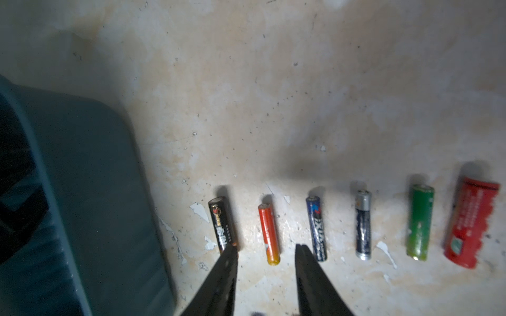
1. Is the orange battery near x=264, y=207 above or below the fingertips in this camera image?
above
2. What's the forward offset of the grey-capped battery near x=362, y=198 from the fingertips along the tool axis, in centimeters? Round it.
3 cm
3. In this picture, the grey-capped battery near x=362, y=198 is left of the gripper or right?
right
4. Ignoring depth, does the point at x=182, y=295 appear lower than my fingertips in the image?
yes
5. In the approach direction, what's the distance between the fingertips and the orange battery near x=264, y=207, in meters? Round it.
0.04 m
